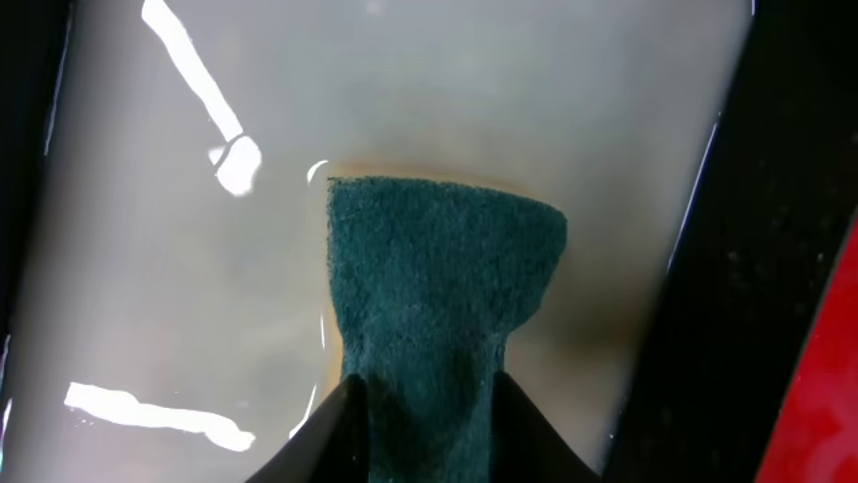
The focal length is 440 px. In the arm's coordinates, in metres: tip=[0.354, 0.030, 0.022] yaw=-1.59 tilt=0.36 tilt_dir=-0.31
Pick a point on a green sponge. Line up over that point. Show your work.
Green sponge: at (400, 235)
Spot straight below the gripper: (415, 349)
Offset right in the image ≈ -0.005 m
Offset up in the image ≈ 0.034 m
Image right, in the arm's axes = (cos(yaw), sin(yaw)) = (cos(-1.59), sin(-1.59)) = (-0.019, -1.000)
Image up, in the arm's axes = (-sin(yaw), cos(yaw)) = (1.000, -0.019)
Move = offset right * image right + offset up * image up = -0.005 * (-0.019, -1.000) + 0.034 * (1.000, -0.019) = (0.034, 0.004) m
Goal = tip + move = (0.354, 0.030) + (0.034, 0.004) = (0.388, 0.034) m
Length of the move = sqrt(0.034^2 + 0.004^2) = 0.034 m
Lined up before the move (within 0.02 m)? 0.034 >= 0.02, so no
